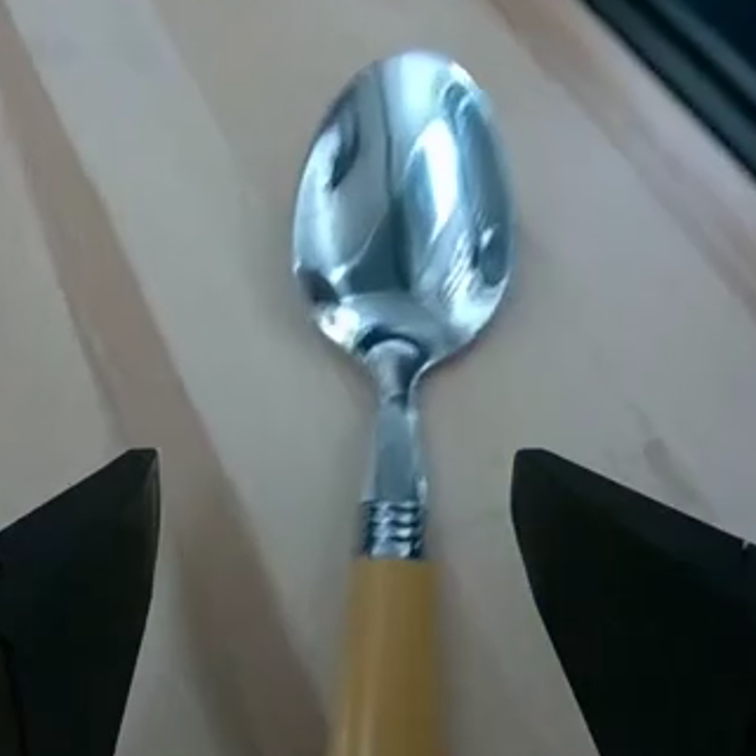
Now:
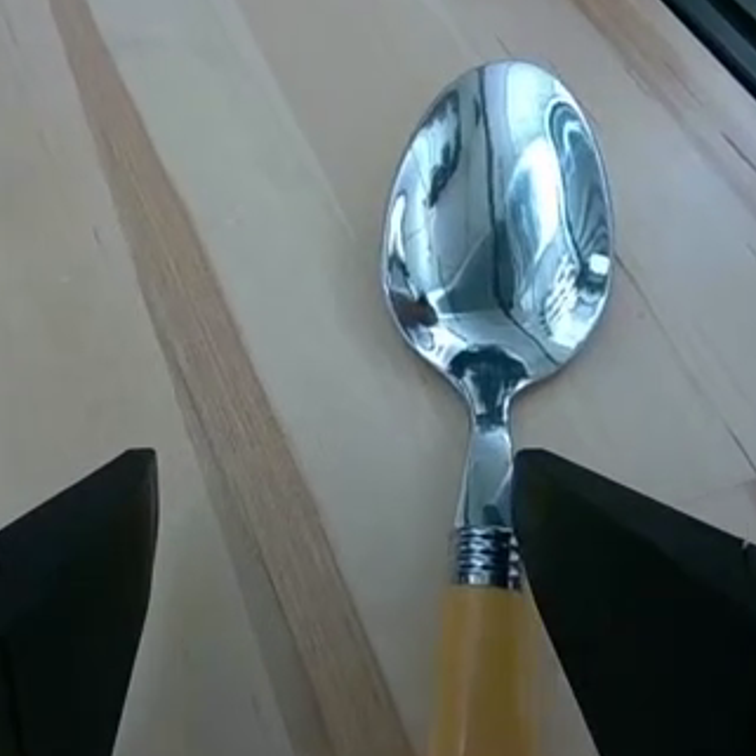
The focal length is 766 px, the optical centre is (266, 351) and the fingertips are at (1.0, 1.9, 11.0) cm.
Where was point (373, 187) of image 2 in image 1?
[286, 176]
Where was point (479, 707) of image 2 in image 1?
[385, 675]
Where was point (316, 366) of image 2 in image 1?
[233, 356]
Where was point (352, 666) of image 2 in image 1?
[268, 645]
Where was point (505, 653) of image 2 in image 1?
[414, 623]
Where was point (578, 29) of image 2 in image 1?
[488, 22]
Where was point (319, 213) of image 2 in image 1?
[235, 204]
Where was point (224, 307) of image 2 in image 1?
[142, 300]
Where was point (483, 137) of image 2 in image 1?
[382, 122]
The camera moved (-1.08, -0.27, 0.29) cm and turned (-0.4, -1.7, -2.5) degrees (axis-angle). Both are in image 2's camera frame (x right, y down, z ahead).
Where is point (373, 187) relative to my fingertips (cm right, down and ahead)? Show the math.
Same point in image 1: (286, 176)
Lens distortion: small
Corrected for the turn = (286, 176) rotated by (0.4, 1.7, 2.5) degrees = (317, 172)
Parallax in x = 317 - 373 = -56 px
Pixels from centre = 317 - 266 = 51 px
Depth = (focal length * move right - pixels from centre * move ahead) / parallax = (766 * (-1.08) - 51 * 0.29) / (-56) = (-827.28 - 14.79) / (-56) = -842.07 / (-56) = 15.0 cm
Right of the camera = (x - centre x) * depth / focal length = (373 - 266) * 15.0 / 766 = 2.1 cm
Down from the camera = (y - centre y) * depth / focal length = (187 - 351) * 15.0 / 766 = -3.2 cm
Offset = (right, down, depth) - fingertips = (2.1, -3.2, 15.0) - (1.0, 1.9, 11.0) = (1.1, -5.1, 4.0) cm
Between the fingers? no
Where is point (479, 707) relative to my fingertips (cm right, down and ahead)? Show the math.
Same point in image 1: (385, 675)
Lens distortion: small
Corrected for the turn = (385, 675) rotated by (0.4, 1.7, 2.5) degrees = (394, 676)
Parallax in x = 394 - 479 = -85 px
Pixels from centre = 394 - 266 = 128 px
Depth = (focal length * move right - pixels from centre * move ahead) / parallax = (766 * (-1.08) - 128 * 0.29) / (-85) = (-827.28 - 37.12) / (-85) = -864.4 / (-85) = 10.2 cm
Right of the camera = (x - centre x) * depth / focal length = (479 - 266) * 10.2 / 766 = 2.8 cm
Down from the camera = (y - centre y) * depth / focal length = (707 - 351) * 10.2 / 766 = 4.7 cm
Offset = (right, down, depth) - fingertips = (2.8, 4.7, 10.2) - (1.0, 1.9, 11.0) = (1.8, 2.8, -0.8) cm
Between the fingers? no
